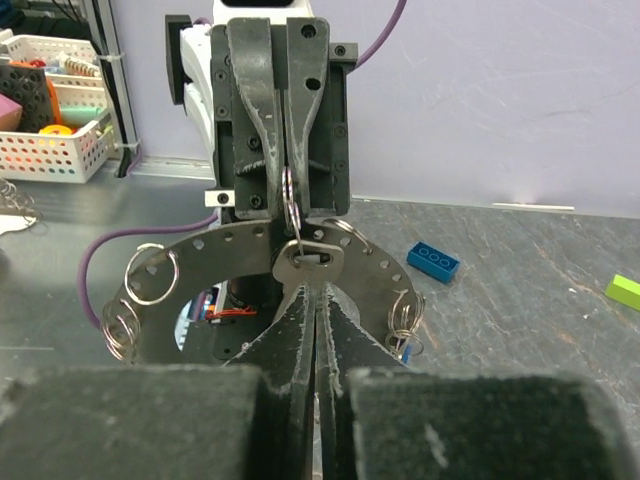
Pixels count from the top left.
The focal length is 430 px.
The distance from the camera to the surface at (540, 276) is 0.607 m.
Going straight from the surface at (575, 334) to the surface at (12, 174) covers 0.823 m.
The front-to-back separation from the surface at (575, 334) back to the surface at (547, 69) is 0.131 m.
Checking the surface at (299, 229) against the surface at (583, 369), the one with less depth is the surface at (299, 229).
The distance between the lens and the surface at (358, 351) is 0.087 m.
